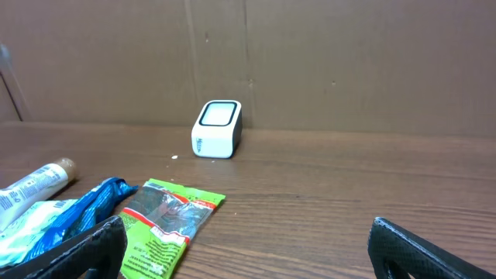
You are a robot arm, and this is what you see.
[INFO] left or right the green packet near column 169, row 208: left
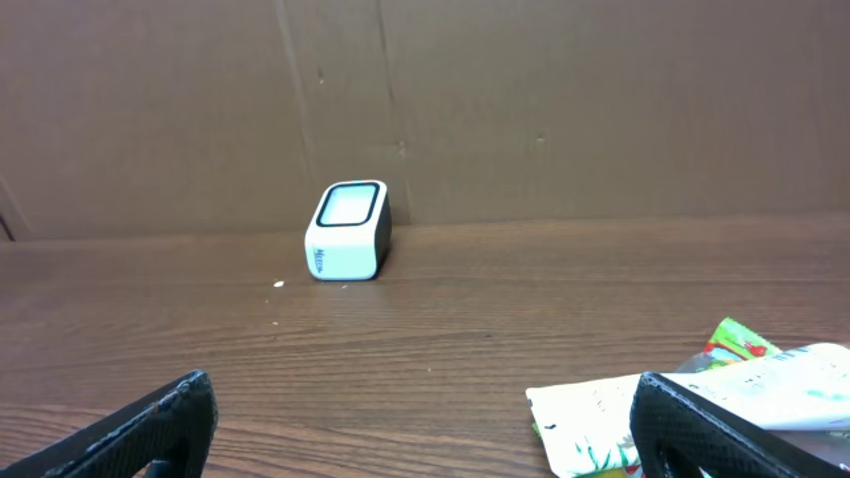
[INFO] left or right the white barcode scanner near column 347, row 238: left
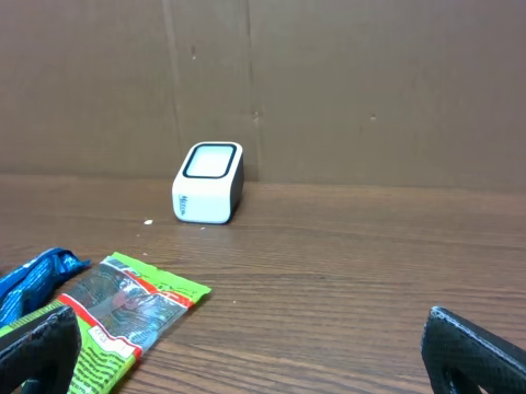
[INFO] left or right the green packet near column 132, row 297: left
